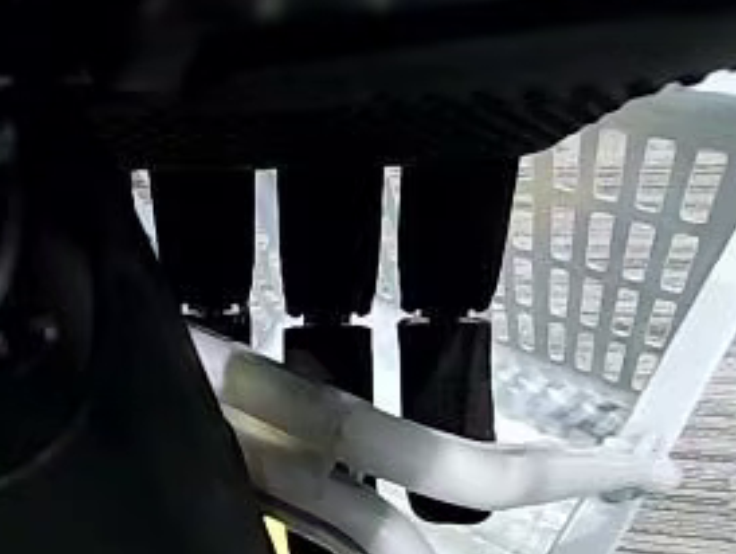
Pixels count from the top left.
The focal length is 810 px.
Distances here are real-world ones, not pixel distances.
[request] How far would I have to move to get from the point at (x=162, y=377) to the point at (x=372, y=52) in a straight line?
[reply] My estimate is 1.1 inches.
[request] What's the camera depth reading for the point at (x=114, y=119)?
[reply] Approximately 2.4 inches.
[request] Of the point at (x=323, y=520) and the point at (x=707, y=474), which lies nearer to the camera?
[reply] That would be the point at (x=323, y=520).
[request] which is deeper the point at (x=613, y=412) or the point at (x=372, y=52)
[reply] The point at (x=613, y=412), I'd say.
[request] How far off is the point at (x=162, y=377) from whoever took this picture?
[reply] Roughly 2.5 inches from the viewpoint.
[request] the depth at the point at (x=55, y=531)?
[reply] The depth is 2.3 inches.
[request] I want to know how far the point at (x=613, y=412) is from the point at (x=55, y=531).
[reply] approx 13.8 inches
